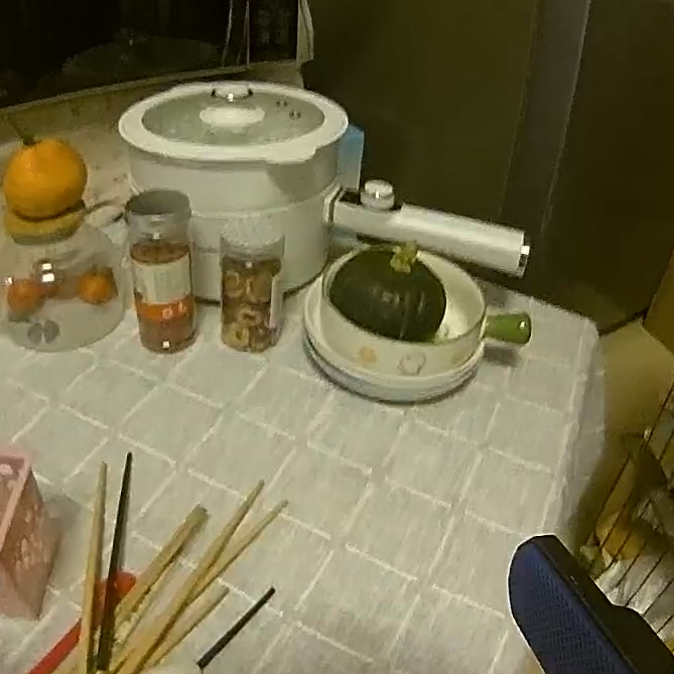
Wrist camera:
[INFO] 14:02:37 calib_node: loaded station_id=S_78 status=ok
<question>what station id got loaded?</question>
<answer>S_78</answer>
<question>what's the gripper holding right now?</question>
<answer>Nothing that I can see.</answer>
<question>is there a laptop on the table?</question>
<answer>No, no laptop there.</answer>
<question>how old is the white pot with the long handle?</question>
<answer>I can't tell its age from a photo.</answer>
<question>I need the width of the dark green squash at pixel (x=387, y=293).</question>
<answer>approx. 10.0 cm</answer>
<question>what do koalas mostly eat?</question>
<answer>Koalas mostly eat eucalyptus leaves.</answer>
